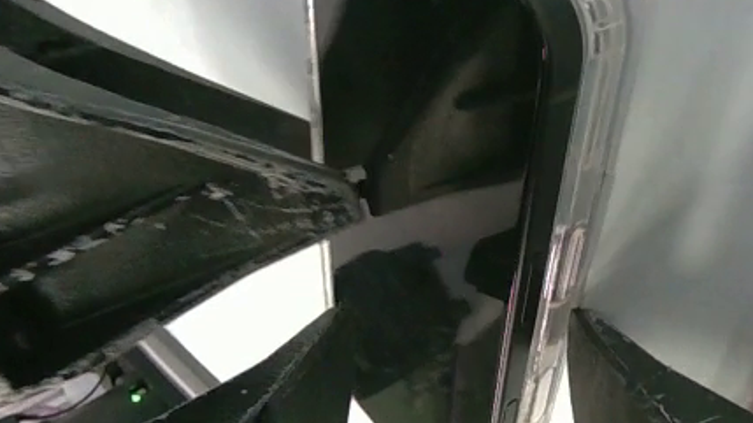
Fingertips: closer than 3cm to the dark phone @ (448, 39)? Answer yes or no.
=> No
